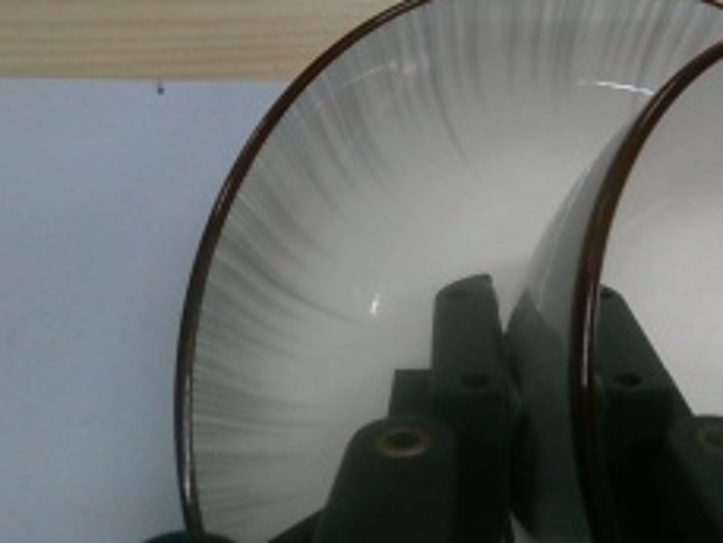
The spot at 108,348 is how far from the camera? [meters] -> About 0.132 m.
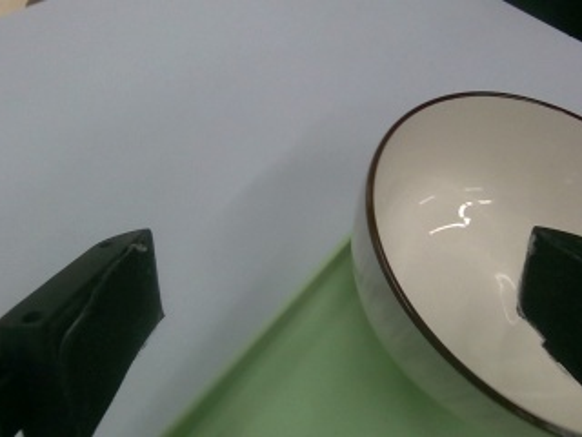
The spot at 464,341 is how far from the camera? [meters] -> About 0.159 m.
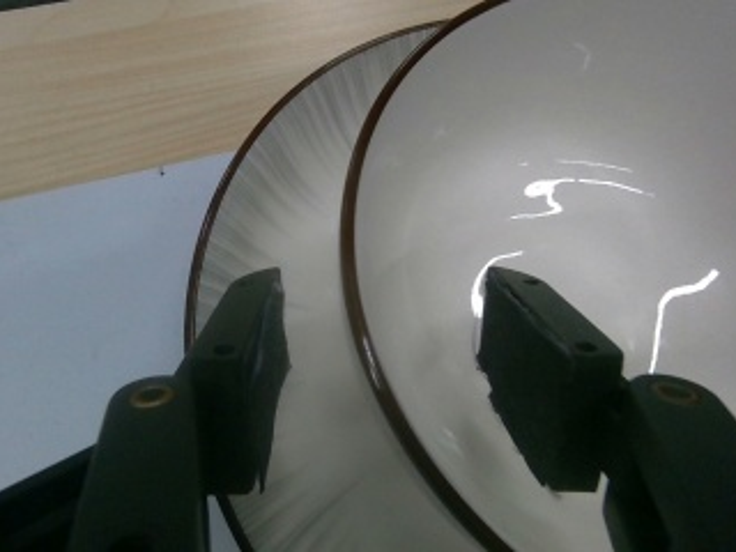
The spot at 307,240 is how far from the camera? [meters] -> About 0.138 m.
